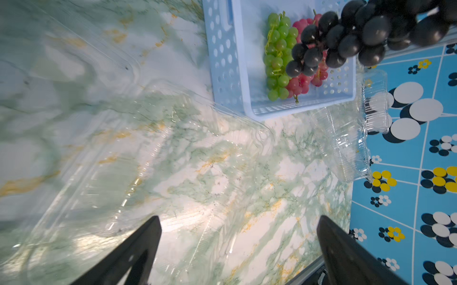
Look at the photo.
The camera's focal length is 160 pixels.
Where is the blue basket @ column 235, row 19 vertically relative to where my hand is pointing, in the wrist camera image? [centimetres] Return JSON. Use signs: + is up. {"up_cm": 11.2}
How far must you still advance to be level with the blue basket? [centimetres] Return JSON. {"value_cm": 13.4}
